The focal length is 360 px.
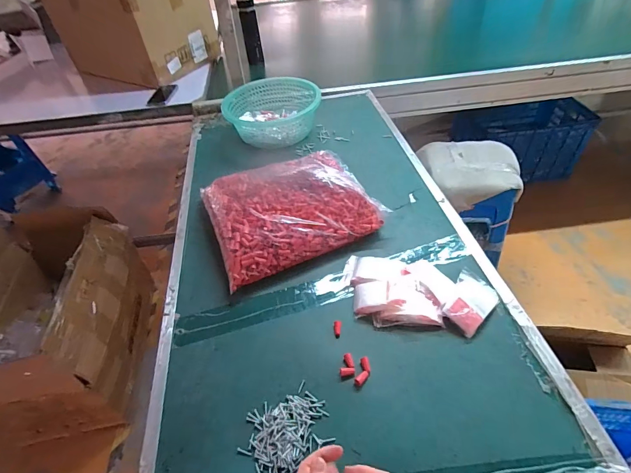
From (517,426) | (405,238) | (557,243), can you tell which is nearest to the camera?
(517,426)

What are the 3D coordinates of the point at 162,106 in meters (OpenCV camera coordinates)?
(-0.546, -0.462, 1.298)

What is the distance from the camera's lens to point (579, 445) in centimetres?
46.1

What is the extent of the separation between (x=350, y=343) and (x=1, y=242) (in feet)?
4.615

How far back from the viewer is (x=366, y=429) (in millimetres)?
496

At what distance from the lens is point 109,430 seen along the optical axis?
119.6 cm

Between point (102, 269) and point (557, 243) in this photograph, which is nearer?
point (102, 269)

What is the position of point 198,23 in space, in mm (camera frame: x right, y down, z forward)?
(-464, -846, 1442)

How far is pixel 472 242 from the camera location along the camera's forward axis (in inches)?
27.87

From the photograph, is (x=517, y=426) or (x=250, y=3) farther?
(x=250, y=3)

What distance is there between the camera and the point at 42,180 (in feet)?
7.313

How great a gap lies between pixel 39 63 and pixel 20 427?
5.215ft

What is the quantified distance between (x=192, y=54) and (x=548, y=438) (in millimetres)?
1603

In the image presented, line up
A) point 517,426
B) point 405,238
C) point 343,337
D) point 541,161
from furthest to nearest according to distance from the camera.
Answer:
point 541,161 → point 405,238 → point 343,337 → point 517,426

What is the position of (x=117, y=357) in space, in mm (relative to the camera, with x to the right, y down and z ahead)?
(-628, 384, 1154)

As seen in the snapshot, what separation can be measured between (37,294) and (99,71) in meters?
0.976

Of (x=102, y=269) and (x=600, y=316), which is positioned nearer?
(x=102, y=269)

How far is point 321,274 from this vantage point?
0.695m

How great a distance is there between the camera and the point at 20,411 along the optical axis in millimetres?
1033

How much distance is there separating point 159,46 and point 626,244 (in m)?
2.175

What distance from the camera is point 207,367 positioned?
1.878ft

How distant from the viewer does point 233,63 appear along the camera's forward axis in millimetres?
1135

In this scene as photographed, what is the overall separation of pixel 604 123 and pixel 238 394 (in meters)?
2.580
